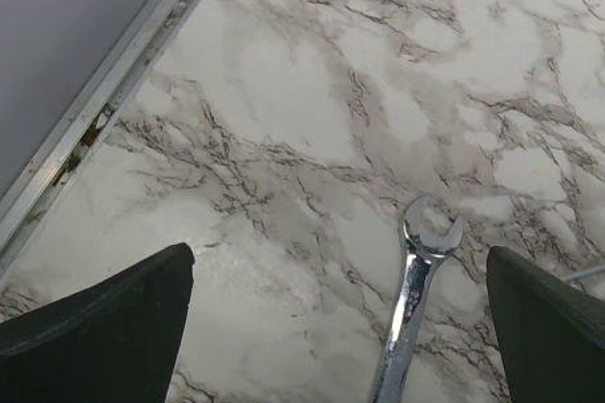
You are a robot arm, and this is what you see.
Estimate the distance between the fingertips and the wrench. In millimetres, please.
205 mm away.
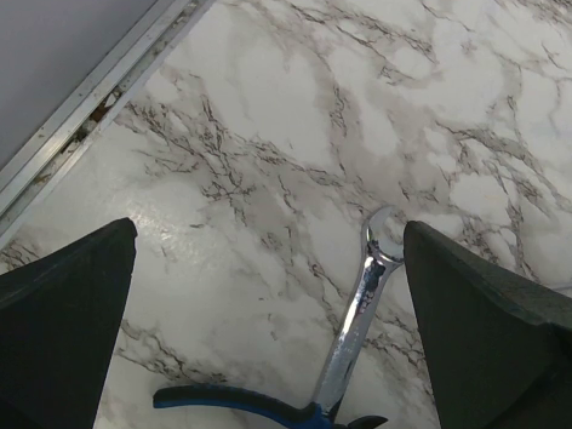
Estimate the distance between the fingertips and the blue handle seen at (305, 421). In millimetres, please.
210 mm away.
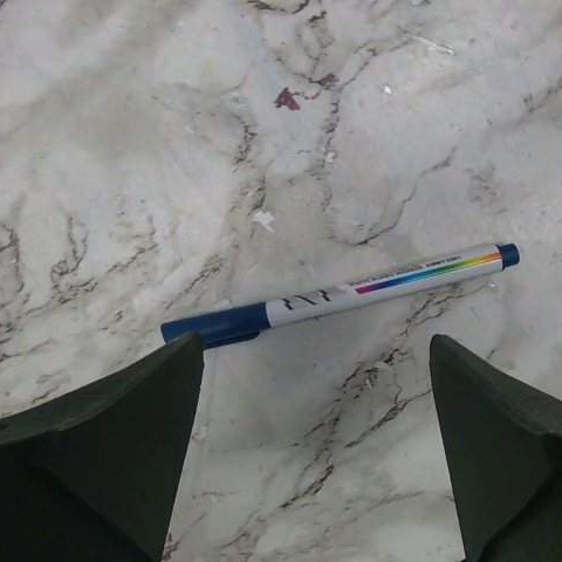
Estimate the distance between the fingertips and the blue cap seen at (511, 254). In millimetres, please.
89 mm away.
